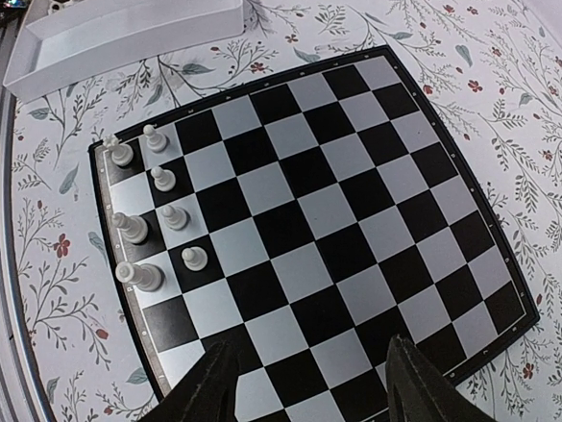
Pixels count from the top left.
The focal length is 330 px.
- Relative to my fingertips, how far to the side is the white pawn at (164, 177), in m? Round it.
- left by 0.10 m
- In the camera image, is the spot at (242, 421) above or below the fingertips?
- below
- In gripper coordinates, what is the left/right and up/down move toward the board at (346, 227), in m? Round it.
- right by 0.03 m, down by 0.03 m
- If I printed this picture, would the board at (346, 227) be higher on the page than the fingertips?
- yes
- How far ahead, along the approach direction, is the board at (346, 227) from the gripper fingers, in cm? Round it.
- 13 cm
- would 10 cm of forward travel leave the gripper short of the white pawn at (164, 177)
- yes
